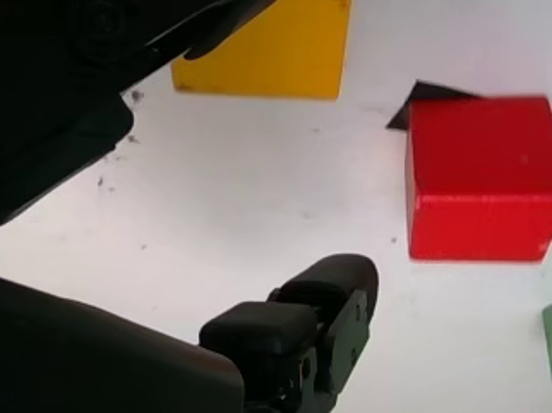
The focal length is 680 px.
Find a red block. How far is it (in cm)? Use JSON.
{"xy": [484, 179], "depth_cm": 23.1}
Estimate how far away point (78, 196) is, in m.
0.358
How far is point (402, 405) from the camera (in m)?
0.528
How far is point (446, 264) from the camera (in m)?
0.353
